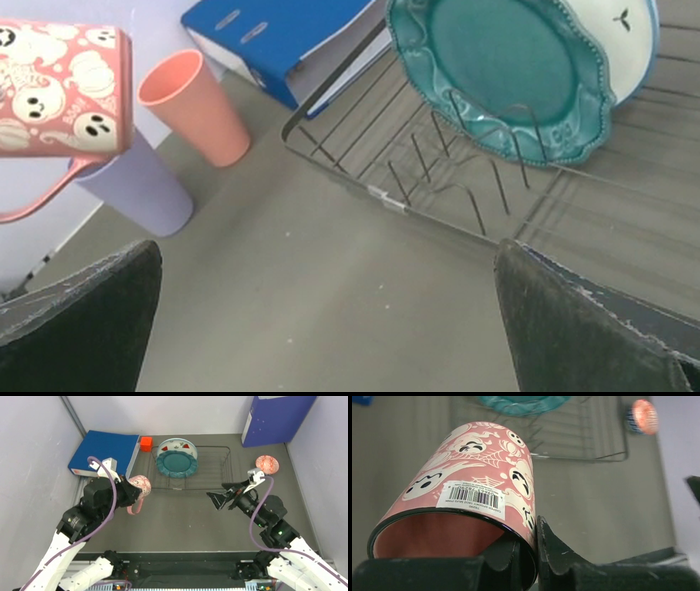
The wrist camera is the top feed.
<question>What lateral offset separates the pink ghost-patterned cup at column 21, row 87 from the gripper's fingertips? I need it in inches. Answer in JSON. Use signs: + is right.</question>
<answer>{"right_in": -7.1}</answer>
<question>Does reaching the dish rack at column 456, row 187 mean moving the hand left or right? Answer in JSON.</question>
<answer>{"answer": "right"}</answer>
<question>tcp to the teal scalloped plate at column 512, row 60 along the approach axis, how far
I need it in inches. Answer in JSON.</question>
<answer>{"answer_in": 11.0}</answer>
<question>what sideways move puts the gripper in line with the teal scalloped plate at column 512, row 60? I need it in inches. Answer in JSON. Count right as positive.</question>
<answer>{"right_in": 5.6}</answer>
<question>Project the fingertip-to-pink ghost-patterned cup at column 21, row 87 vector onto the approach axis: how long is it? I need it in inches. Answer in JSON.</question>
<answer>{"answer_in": 6.5}</answer>
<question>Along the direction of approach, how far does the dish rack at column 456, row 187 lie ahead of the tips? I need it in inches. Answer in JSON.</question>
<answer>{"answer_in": 9.8}</answer>
